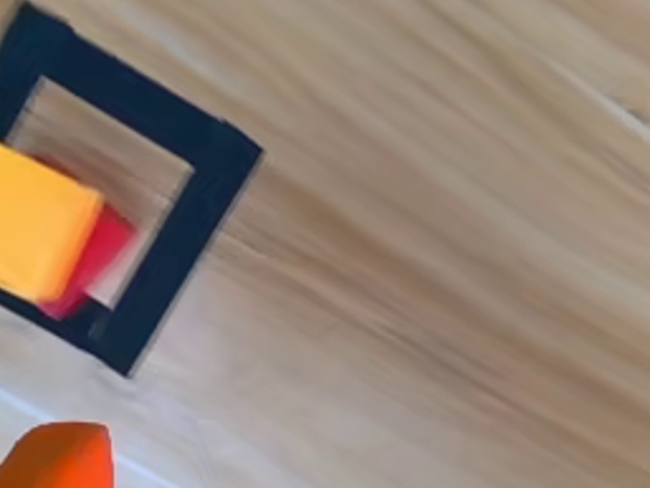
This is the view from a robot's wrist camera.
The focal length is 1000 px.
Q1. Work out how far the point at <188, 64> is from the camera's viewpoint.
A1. about 38.3 cm

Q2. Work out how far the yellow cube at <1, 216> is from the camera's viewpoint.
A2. about 30.1 cm

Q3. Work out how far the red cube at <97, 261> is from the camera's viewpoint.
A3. about 35.5 cm

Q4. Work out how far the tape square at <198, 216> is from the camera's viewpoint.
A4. about 38.4 cm

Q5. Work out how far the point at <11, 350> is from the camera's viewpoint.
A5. about 38.0 cm

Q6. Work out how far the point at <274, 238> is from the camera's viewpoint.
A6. about 38.6 cm

